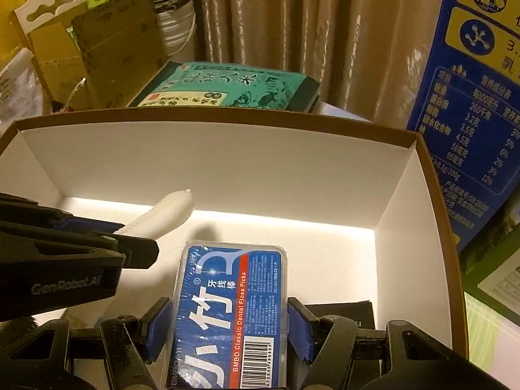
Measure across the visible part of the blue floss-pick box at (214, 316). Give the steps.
Physical span ≈ 4.4 cm
Opposite edges: (175, 314), (286, 320)
Span in pixels = √((286 − 175)² + (320 − 314)²) = 111 px
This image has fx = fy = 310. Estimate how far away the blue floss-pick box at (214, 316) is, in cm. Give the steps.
Depth = focal length × physical span / span in pixels = 310 × 4.4 / 111 = 12.3 cm
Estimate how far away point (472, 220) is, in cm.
17.6
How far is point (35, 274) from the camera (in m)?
0.081
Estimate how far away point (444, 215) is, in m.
0.131
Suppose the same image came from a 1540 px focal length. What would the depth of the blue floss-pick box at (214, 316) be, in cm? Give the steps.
Depth = focal length × physical span / span in pixels = 1540 × 4.4 / 111 = 61.0 cm
